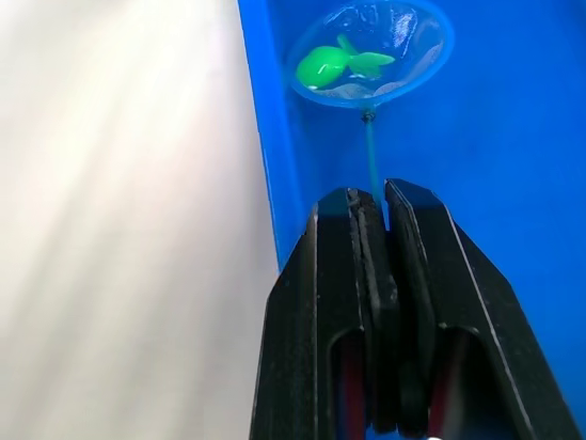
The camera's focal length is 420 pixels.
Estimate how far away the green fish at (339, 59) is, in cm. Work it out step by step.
Real span ≈ 3.5 cm
Endpoints: (296, 67), (375, 53)
Span in the image = sqrt((375 - 296)^2 + (67 - 53)^2) = 80 px
Distance = focal length * real span / span in the image = 420 * 3.5 / 80 = 18.4 cm
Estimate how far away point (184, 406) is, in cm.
16.5
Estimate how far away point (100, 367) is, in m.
0.17
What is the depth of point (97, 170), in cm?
20.7
